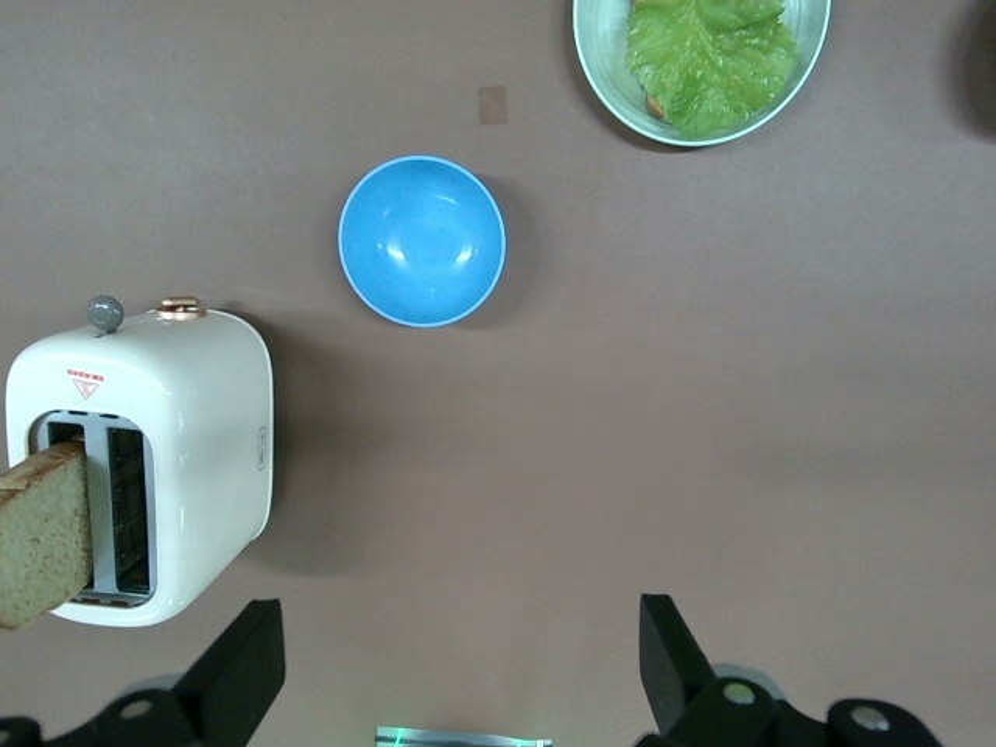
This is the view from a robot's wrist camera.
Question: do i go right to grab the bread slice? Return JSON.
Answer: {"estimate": false}

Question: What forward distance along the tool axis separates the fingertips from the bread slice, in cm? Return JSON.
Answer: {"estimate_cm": 22.8}

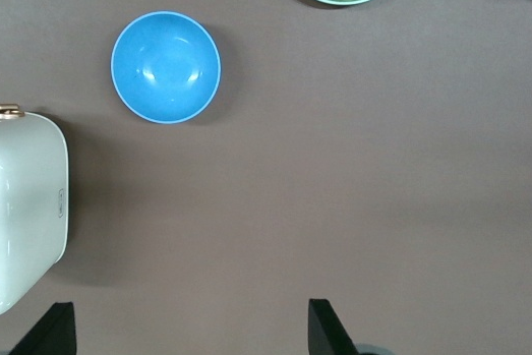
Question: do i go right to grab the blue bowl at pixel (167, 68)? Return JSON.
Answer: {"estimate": false}

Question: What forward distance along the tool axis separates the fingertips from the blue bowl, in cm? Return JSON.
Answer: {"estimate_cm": 37.3}

